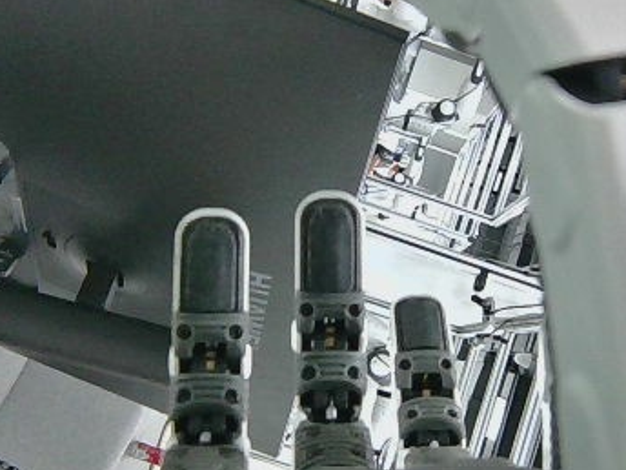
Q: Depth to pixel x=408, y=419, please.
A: 21.2 cm
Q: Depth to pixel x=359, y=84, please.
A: 43.1 cm
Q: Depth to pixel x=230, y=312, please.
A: 20.5 cm
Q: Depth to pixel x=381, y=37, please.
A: 40.7 cm
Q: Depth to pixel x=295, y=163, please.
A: 48.4 cm
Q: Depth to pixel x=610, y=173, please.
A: 8.5 cm
